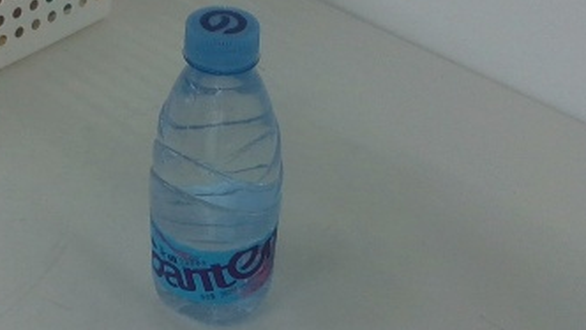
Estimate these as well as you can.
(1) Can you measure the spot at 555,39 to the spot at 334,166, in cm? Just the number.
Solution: 18.1
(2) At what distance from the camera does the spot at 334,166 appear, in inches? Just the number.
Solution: 20.6
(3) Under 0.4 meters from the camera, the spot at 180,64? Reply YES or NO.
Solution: NO
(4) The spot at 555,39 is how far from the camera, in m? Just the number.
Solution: 0.572
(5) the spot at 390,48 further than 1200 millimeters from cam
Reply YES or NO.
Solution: NO
